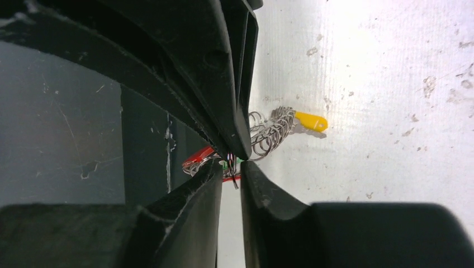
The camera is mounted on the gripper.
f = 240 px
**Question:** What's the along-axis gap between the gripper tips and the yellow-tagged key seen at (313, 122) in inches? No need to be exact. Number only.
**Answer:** 4

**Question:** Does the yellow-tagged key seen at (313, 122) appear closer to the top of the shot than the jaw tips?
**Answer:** Yep.

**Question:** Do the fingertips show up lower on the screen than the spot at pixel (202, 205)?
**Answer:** Nope.

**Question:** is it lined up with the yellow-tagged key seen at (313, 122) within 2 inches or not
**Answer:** Nope.

